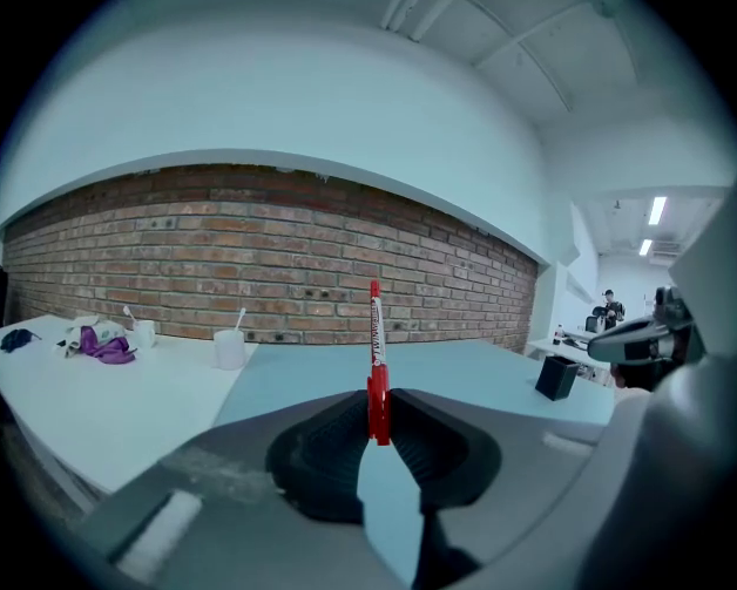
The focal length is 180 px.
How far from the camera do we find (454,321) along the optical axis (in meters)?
0.91

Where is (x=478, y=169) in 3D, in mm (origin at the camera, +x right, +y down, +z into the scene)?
(562, -654, 721)

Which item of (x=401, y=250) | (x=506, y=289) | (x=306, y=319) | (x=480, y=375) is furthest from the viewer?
(x=506, y=289)

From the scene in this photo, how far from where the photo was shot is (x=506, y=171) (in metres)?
0.82

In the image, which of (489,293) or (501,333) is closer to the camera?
(489,293)

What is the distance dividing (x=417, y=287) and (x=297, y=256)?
530 millimetres

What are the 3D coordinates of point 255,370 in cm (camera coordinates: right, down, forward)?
(-31.1, 20.4, 41.6)

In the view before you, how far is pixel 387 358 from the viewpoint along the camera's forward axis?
2.032ft

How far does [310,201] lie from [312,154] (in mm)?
174

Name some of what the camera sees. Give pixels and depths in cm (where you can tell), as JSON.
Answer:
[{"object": "plastic cup", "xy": [230, 346], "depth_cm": 38.6}, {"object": "black pen holder", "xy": [556, 377]}, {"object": "marker", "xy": [376, 346], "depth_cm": 11.1}]

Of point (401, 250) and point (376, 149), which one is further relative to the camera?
point (401, 250)

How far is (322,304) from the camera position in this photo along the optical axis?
0.67 m

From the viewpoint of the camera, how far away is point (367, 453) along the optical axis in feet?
0.74

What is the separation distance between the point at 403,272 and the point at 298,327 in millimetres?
491

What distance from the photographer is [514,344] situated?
3.948ft

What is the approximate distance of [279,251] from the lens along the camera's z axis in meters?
0.60

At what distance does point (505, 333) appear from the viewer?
3.684ft

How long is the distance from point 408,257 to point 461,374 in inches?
20.46
